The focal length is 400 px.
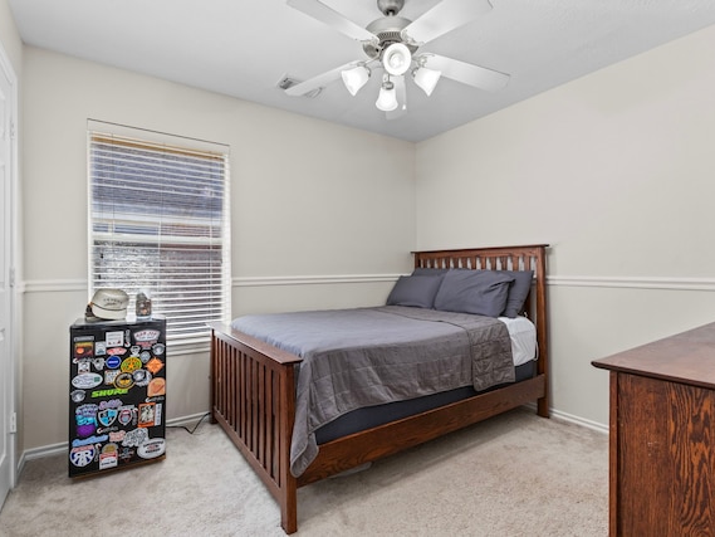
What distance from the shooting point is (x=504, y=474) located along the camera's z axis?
215 centimetres

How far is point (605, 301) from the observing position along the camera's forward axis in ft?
8.89

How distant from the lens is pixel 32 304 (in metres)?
2.45

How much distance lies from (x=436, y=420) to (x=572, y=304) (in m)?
1.44

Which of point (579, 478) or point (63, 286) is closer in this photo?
point (579, 478)

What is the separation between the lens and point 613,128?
8.64 feet

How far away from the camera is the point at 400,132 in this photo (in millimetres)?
3924

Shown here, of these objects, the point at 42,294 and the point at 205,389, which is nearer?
the point at 42,294

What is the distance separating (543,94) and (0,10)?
10.8 feet

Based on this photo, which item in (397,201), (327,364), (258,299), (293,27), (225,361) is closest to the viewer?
(327,364)

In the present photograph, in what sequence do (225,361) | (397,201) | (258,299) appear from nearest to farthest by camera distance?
(225,361)
(258,299)
(397,201)

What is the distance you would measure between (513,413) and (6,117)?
364 cm

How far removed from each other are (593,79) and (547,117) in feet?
1.23

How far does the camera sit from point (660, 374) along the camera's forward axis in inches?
42.1

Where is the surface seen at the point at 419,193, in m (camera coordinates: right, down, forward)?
(0.66, -0.80, 4.21)

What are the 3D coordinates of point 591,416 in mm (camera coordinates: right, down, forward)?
(1647, 1043, 2771)

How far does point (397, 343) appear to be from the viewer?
2099mm

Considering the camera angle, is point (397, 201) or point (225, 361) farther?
point (397, 201)

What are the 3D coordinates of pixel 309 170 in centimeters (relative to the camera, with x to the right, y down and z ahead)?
(-42, -87, 354)

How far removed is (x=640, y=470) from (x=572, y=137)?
243cm

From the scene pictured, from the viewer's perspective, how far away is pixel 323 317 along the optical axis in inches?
116

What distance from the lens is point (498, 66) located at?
2.61 metres

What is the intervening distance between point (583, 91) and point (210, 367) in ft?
11.1
